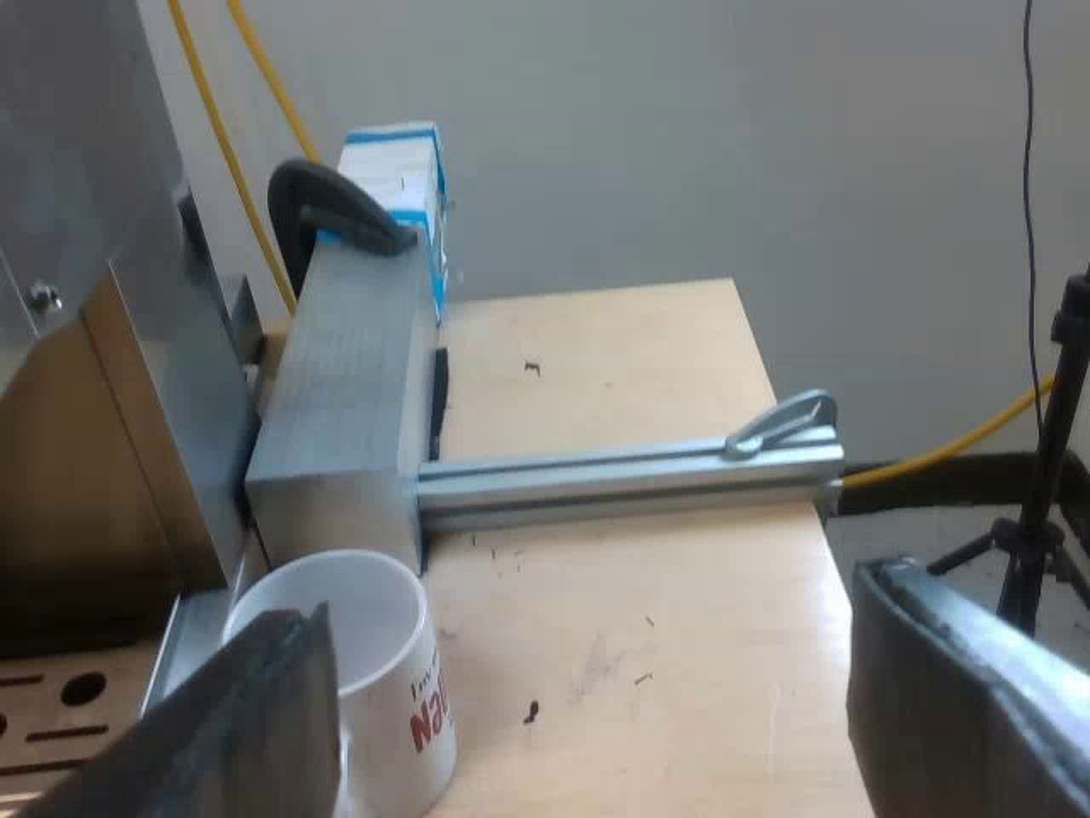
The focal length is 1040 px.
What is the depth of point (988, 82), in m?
1.26
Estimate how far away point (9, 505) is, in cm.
45.9
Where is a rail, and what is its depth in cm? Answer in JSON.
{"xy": [631, 469], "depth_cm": 58.1}
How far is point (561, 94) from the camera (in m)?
1.25
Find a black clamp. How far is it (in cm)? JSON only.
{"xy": [341, 205], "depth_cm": 72.4}
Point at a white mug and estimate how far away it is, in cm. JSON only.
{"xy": [389, 668], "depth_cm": 39.5}
